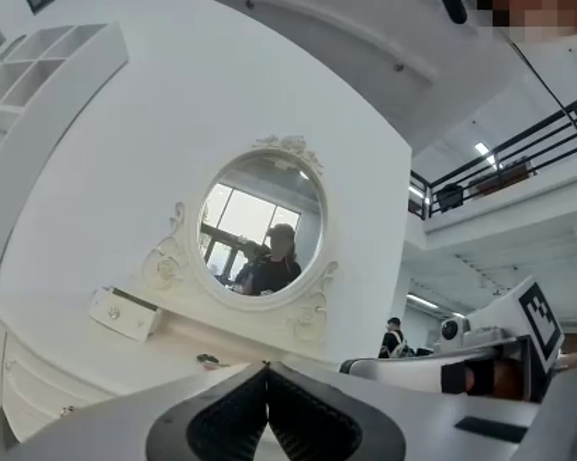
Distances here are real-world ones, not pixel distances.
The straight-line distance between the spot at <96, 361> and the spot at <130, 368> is 60 mm.
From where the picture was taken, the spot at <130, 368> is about 256 mm away.
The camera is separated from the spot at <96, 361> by 225 mm.
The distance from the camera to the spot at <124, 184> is 689 mm.
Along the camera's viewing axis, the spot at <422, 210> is 3256 mm out.
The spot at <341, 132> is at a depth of 1003 mm.
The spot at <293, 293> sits 714 mm from the camera.
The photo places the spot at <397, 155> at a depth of 1130 mm.
